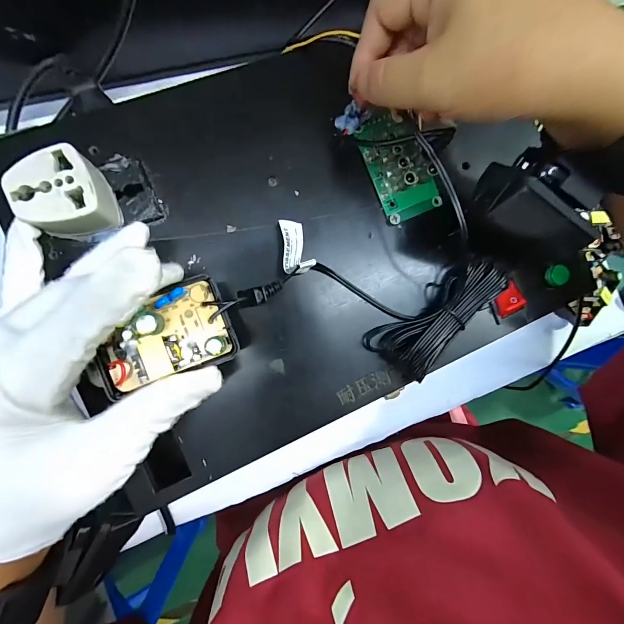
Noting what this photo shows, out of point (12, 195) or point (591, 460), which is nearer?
point (12, 195)

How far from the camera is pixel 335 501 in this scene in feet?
0.795

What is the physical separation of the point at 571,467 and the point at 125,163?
12.72 inches

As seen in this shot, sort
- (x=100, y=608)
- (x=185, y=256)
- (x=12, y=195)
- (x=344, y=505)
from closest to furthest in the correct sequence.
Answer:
1. (x=12, y=195)
2. (x=185, y=256)
3. (x=344, y=505)
4. (x=100, y=608)

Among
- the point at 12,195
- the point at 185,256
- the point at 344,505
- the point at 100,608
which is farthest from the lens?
the point at 100,608

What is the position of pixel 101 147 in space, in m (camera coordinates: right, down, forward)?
(-0.120, -0.094, 0.197)

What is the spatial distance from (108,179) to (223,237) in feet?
0.226

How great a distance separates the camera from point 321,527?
0.751 feet

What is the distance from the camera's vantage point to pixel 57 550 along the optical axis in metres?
0.189

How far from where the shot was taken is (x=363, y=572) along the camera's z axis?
0.667ft

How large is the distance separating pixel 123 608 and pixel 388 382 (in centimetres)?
68.9

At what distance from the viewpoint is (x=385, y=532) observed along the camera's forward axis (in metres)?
0.218

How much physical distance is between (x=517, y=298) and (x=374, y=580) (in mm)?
198

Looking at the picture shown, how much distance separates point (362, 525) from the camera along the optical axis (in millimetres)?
227

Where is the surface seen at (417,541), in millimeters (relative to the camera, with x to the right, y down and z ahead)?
(62, 135, 203)

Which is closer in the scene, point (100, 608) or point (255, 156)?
point (255, 156)

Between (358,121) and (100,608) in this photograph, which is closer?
(358,121)

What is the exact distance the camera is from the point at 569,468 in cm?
21.4

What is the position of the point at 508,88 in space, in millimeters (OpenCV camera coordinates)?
(77, -88, 135)

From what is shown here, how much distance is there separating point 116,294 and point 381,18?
173 mm

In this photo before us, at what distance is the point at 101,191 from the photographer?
0.622 ft

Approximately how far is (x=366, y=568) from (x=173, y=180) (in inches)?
10.15

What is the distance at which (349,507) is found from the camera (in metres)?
0.237
